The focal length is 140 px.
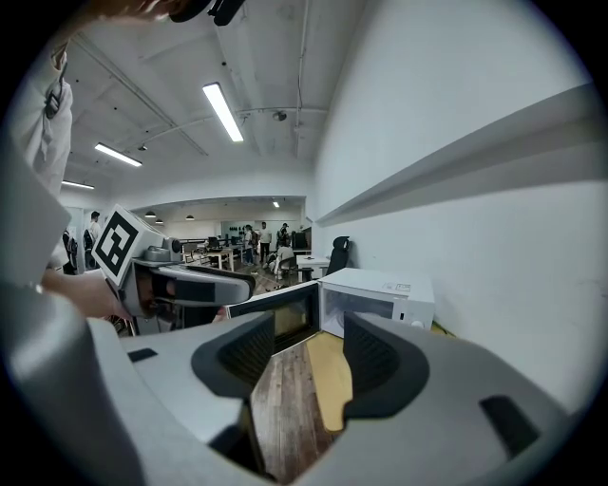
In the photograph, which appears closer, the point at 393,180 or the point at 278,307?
the point at 278,307

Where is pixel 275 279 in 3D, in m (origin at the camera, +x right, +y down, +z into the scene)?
(-0.803, 0.928, 3.608)

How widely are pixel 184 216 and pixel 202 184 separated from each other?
2.130 m

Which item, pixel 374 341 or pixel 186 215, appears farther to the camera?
pixel 186 215

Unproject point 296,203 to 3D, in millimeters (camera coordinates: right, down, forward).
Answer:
(-338, -1353, 4694)

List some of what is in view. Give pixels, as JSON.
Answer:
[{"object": "microwave", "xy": [381, 300]}]

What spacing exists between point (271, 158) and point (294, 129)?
3.451 ft

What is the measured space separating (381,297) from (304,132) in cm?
306.8

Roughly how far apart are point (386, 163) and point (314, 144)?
2731 millimetres

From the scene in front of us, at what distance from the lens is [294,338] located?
0.511 m

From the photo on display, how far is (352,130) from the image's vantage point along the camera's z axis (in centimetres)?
101.9

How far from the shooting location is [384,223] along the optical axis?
1.023 metres

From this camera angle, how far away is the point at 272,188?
3243 mm

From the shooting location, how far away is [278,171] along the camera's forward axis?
3234 millimetres

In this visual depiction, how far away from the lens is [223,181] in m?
3.017

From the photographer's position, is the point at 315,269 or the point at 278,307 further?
the point at 315,269

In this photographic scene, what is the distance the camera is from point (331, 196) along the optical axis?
1899 millimetres

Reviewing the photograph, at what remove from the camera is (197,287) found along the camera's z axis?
0.378ft
